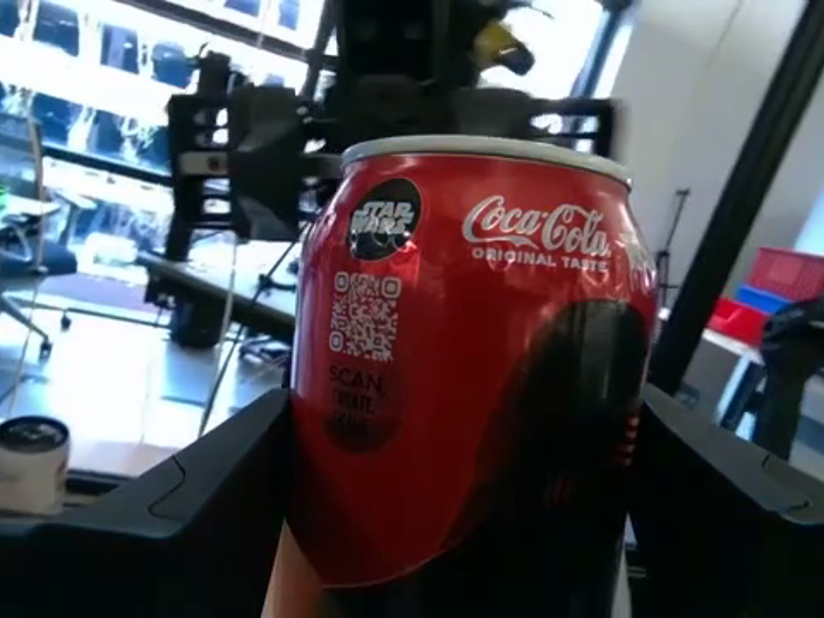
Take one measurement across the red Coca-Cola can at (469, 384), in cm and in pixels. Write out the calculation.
Real span ≈ 5.6 cm
Endpoints: (293, 368), (640, 401)
Span in pixels = √((640 − 293)² + (401 − 368)²) = 349 px
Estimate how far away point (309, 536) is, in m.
0.09
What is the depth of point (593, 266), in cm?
8.1
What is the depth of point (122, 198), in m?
3.17
